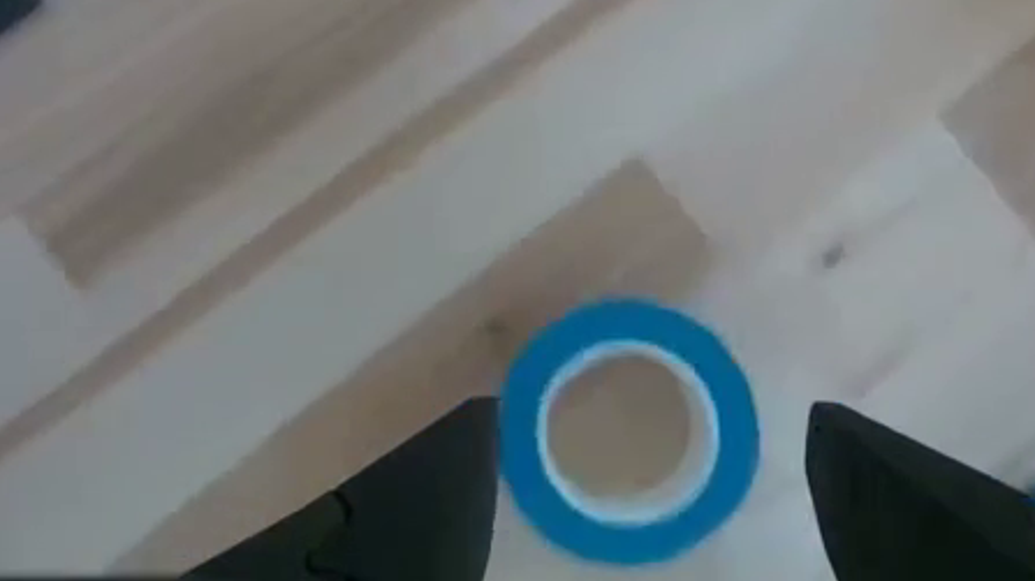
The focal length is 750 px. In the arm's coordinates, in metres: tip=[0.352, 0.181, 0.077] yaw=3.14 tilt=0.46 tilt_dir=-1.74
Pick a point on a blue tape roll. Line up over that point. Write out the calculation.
Blue tape roll: pixel (621, 325)
Spot straight below the gripper: (597, 403)
Offset right in the picture ≈ 0.004 m
Offset up in the picture ≈ 0.019 m
Picture right, in the arm's axes = (cos(yaw), sin(yaw)) = (cos(3.14), sin(3.14)) = (-1.000, 0.002)
Picture up, in the arm's axes = (-sin(yaw), cos(yaw)) = (-0.002, -1.000)
Move = offset right * picture right + offset up * picture up = 0.004 * (-1.000, 0.002) + 0.019 * (-0.002, -1.000) = (-0.004, -0.019) m
New position = tip + move = (0.352, 0.181) + (-0.004, -0.019) = (0.348, 0.162) m
Distance to move = sqrt((-0.004)^2 + (-0.019)^2) = 0.019 m
Lined up already (within 0.02 m)? 0.019 < 0.02, so yes
